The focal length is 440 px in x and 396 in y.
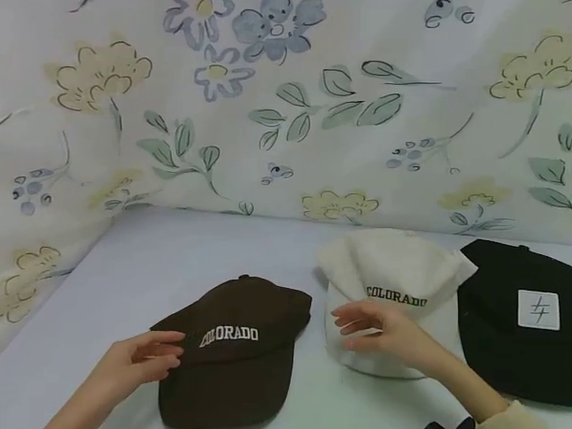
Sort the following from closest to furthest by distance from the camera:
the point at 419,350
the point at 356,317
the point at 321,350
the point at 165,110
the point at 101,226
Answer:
the point at 419,350 → the point at 356,317 → the point at 321,350 → the point at 165,110 → the point at 101,226

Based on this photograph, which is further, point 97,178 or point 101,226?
point 101,226

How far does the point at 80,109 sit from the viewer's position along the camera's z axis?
584 mm

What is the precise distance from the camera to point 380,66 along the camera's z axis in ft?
1.780

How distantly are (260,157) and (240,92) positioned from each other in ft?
0.452

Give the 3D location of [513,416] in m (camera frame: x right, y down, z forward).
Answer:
(0.209, 0.203, 0.415)

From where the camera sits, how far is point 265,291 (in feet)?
2.100

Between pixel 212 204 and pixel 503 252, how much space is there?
499mm

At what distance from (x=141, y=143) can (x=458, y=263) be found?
509mm

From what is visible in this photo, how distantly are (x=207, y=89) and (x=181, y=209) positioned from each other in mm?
337

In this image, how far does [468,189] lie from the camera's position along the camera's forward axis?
0.676 m

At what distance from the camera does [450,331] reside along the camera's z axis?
0.598 m

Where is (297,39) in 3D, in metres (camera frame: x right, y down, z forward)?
(0.014, -0.253, 0.543)

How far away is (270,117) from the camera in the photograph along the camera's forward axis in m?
0.652

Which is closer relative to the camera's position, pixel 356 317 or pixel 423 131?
pixel 356 317

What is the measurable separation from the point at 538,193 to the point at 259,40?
491mm

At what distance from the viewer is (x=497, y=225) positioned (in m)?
0.726

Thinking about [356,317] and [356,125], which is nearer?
[356,317]

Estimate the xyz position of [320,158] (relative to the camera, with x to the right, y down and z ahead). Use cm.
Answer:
(5.3, -9.8, 67.3)

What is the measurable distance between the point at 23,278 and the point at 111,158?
0.214 meters

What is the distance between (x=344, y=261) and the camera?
64.4cm

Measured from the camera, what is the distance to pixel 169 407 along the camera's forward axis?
0.550 m

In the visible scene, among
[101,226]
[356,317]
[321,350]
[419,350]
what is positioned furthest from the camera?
[101,226]
